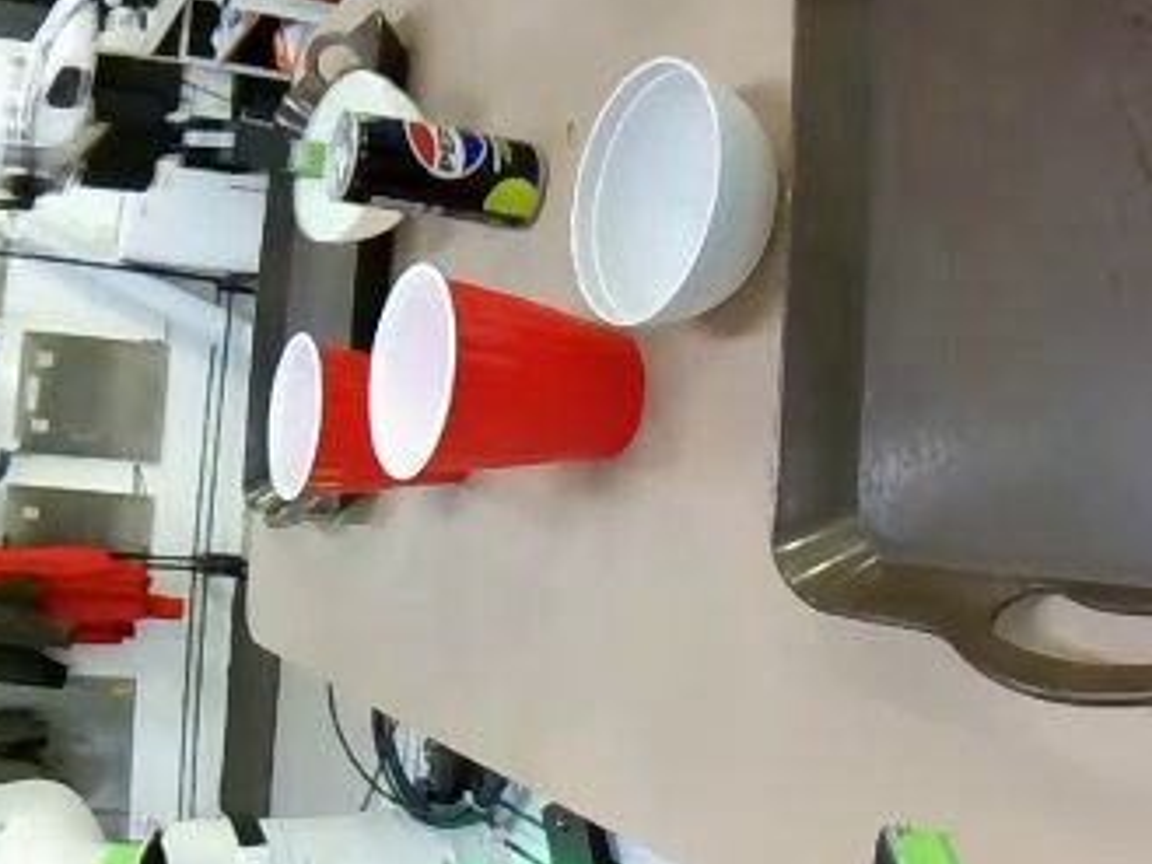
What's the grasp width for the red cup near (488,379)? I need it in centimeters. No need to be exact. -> I'd estimate 8 cm.
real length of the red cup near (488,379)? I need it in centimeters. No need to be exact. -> That's around 13 cm.
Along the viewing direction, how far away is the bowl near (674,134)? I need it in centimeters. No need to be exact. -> Maybe 54 cm.
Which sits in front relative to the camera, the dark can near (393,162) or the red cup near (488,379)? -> The red cup is the nearer one.
